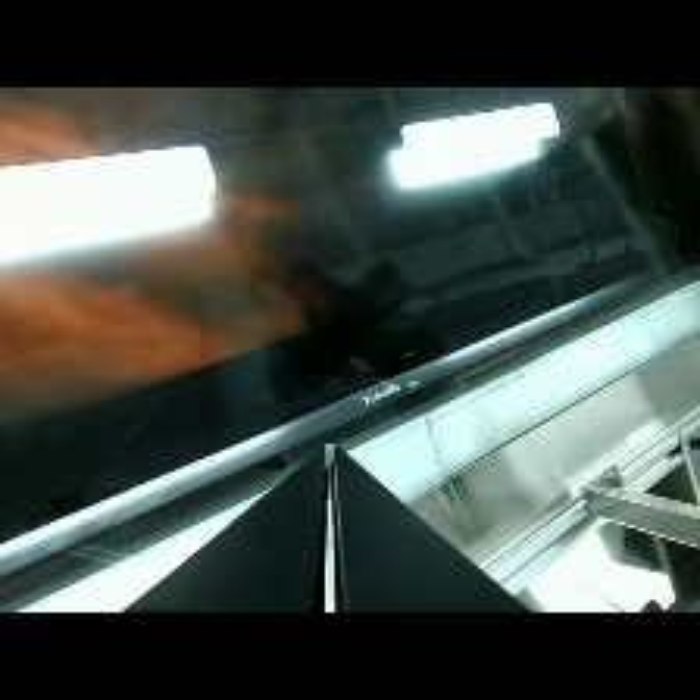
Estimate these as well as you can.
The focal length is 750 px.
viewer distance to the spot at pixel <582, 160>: 22.4in
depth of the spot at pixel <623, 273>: 23.2in
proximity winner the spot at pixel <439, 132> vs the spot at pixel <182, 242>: The spot at pixel <182, 242>
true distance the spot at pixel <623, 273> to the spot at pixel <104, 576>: 18.0in
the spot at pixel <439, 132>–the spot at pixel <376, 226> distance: 3.3in
